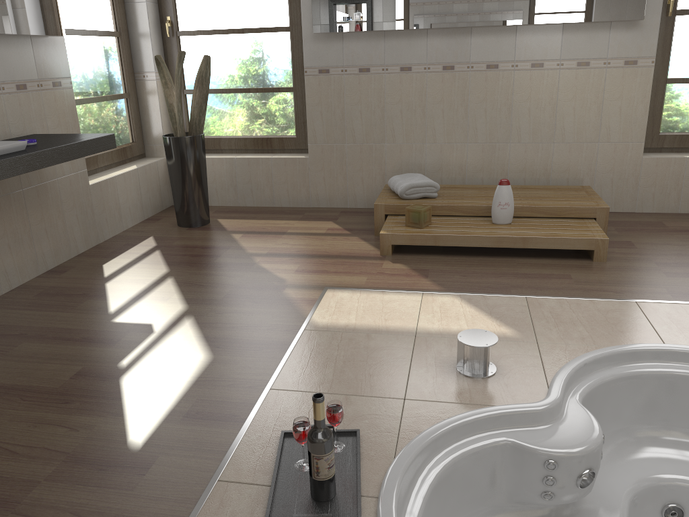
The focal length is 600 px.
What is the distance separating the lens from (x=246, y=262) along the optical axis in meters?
3.54

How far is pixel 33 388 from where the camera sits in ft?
7.33

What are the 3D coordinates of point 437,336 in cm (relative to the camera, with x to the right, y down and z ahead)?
(40, 33, 254)

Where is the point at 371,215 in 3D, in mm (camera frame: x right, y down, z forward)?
(199, -320, 4472)

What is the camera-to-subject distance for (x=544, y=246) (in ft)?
11.1

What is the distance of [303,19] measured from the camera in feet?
14.2

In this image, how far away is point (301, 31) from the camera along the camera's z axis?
4511 millimetres

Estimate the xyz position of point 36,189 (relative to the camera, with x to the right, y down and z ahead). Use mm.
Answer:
(-1751, -392, 3395)

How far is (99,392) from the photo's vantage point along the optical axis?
86.4 inches

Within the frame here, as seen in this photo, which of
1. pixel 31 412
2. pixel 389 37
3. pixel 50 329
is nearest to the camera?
pixel 31 412

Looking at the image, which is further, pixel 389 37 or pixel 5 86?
pixel 389 37

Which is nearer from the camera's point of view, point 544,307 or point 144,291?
point 544,307

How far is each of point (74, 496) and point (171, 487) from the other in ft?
0.88

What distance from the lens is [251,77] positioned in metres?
4.72

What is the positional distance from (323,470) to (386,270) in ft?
6.05

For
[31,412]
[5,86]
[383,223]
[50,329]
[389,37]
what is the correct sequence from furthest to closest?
[389,37] → [383,223] → [5,86] → [50,329] → [31,412]

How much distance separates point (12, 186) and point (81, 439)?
1.86 meters

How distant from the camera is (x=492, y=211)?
11.9 feet

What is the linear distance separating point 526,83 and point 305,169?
5.71 feet

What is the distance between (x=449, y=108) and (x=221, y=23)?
6.20ft

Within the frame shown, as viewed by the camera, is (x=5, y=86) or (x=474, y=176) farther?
(x=474, y=176)

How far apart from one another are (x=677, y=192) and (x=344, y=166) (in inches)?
94.9

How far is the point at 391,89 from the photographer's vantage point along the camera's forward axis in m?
4.37
